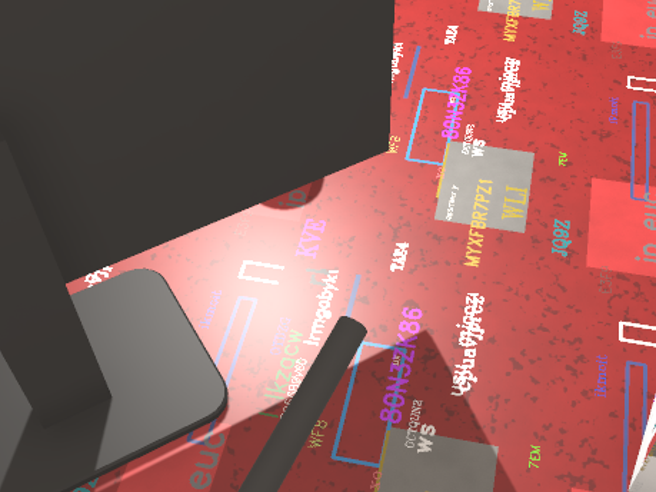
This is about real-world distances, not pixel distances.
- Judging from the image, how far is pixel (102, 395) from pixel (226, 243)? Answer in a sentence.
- Measured in 3D, the distance from pixel (102, 395) to pixel (226, 243) is 19 centimeters.
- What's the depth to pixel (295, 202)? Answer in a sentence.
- The estimated depth of pixel (295, 202) from the camera is 85 centimeters.
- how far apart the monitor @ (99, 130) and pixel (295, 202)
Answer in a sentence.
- Taking depth into account, the monitor @ (99, 130) and pixel (295, 202) are 31 centimeters apart.
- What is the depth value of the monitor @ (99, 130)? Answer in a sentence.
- The monitor @ (99, 130) has a depth from the camera of 56 centimeters.
